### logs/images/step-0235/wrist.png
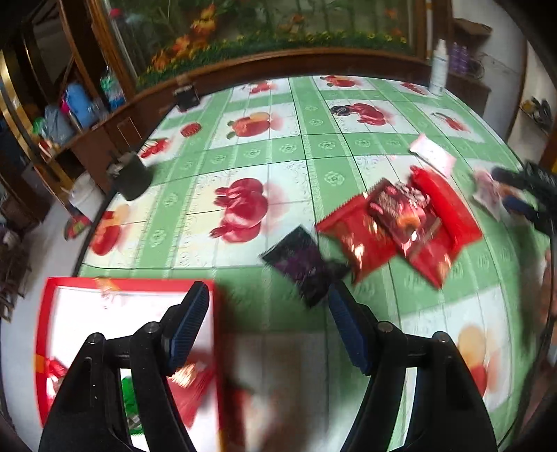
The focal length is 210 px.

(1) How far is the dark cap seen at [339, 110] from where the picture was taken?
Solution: Approximately 12.4 inches.
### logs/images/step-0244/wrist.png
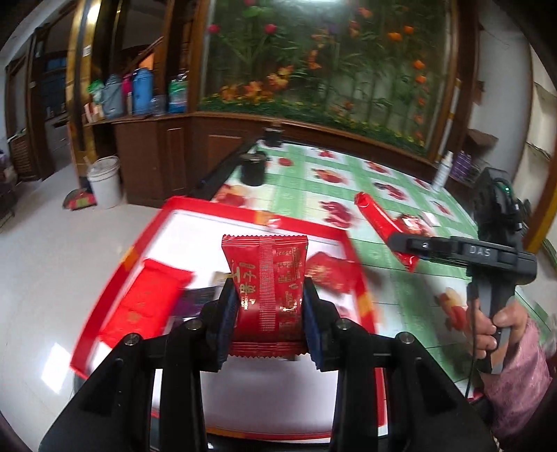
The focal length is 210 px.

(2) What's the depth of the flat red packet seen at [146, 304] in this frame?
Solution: Approximately 6.5 inches.
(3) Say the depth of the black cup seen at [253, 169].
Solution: Approximately 16.2 inches.
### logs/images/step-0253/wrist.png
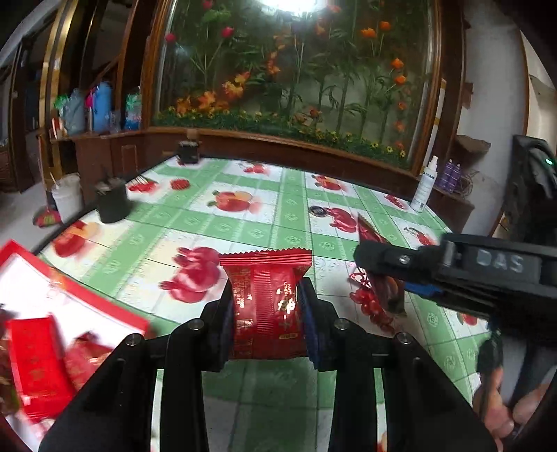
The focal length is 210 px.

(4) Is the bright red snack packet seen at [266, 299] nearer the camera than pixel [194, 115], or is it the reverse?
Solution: The bright red snack packet seen at [266, 299].
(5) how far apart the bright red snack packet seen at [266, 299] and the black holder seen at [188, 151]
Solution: Approximately 20.3 inches.
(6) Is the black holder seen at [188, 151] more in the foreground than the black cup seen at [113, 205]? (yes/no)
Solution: No.
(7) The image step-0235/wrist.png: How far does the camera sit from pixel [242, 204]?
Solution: Approximately 9.0 inches.
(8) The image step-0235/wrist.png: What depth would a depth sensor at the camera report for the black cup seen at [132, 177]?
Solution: Approximately 10.1 inches.
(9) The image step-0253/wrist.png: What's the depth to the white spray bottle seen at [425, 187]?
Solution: Approximately 19.0 inches.
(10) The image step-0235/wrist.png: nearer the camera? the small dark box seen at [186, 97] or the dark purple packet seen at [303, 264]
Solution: The dark purple packet.
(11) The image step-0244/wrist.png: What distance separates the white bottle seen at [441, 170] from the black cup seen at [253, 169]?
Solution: Approximately 28.8 inches.
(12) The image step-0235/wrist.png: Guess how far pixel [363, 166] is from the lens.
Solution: Approximately 9.1 inches.
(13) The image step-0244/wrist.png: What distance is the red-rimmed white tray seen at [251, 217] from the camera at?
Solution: Approximately 11.8 inches.
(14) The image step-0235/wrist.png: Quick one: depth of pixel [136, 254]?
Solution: Approximately 8.5 inches.
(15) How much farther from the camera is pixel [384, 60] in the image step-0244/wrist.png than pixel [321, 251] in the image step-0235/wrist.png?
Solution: 30.2 inches.
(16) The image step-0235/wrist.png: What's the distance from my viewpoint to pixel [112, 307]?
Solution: Approximately 6.7 inches.
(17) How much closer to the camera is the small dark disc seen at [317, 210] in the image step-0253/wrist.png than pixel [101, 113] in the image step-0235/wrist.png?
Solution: 20.4 inches.
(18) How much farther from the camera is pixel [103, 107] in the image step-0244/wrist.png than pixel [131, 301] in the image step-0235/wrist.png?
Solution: 35.1 inches.
